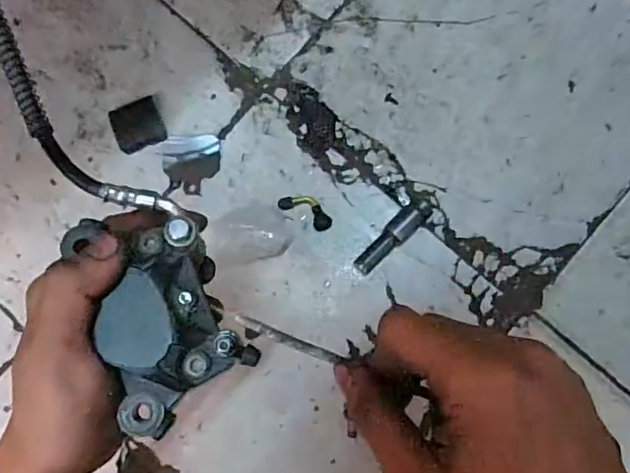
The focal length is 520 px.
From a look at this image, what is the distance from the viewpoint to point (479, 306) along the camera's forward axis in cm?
44.8

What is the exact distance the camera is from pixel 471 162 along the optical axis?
1.516 feet

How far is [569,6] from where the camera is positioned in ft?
1.562

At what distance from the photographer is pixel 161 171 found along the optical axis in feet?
1.557

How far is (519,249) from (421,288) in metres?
0.091

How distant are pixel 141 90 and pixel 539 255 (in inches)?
15.26

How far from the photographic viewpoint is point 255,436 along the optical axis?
1.446 ft

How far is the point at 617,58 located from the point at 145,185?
0.442 meters

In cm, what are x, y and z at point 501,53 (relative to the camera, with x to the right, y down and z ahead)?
(17.0, -16.7, 47.3)

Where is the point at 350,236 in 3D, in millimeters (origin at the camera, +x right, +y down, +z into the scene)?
(32, 0, 459)

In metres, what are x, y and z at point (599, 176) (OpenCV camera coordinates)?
(0.249, -0.052, 0.454)

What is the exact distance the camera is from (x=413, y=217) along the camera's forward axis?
439mm

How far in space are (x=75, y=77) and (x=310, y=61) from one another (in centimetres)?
21.8

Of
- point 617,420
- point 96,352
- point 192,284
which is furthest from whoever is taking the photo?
point 617,420

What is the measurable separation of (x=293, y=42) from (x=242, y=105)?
0.249 feet

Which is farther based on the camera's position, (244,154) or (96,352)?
(244,154)

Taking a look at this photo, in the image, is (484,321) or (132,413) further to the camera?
(484,321)

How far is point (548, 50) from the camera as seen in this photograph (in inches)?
18.59

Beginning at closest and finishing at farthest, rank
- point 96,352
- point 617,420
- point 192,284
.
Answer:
point 96,352
point 192,284
point 617,420

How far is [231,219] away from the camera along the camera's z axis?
0.461 meters

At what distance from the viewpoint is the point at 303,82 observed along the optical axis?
1.576 feet

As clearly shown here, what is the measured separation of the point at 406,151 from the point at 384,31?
116 millimetres
